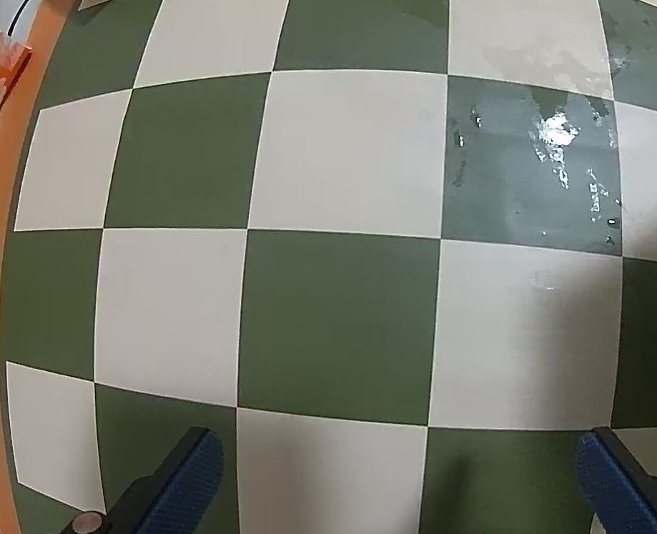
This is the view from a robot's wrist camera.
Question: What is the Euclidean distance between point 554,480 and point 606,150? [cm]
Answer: 14.7 centimeters.

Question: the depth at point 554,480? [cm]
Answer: 15.0 centimeters.

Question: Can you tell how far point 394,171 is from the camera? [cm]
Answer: 17.6 centimeters.

